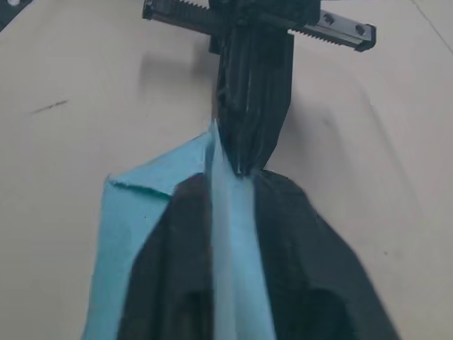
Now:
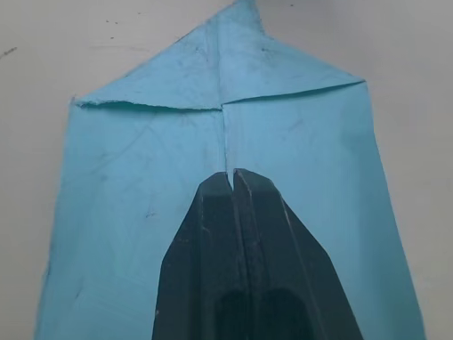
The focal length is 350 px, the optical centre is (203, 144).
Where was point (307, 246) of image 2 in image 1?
on the gripper
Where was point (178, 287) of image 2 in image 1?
on the gripper
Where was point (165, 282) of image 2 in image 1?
on the gripper
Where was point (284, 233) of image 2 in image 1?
on the gripper
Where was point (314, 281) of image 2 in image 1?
on the gripper
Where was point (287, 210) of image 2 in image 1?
on the gripper
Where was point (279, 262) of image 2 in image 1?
on the gripper
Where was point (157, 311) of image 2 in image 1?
on the gripper
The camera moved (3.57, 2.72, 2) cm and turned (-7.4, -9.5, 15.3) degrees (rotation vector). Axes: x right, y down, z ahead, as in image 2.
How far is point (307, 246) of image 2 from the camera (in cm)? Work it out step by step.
In image 1: it moves with the camera, so can't triangulate
Depth ≈ 6.6 cm
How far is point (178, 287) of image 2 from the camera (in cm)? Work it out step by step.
In image 1: it moves with the camera, so can't triangulate
Depth ≈ 6.0 cm
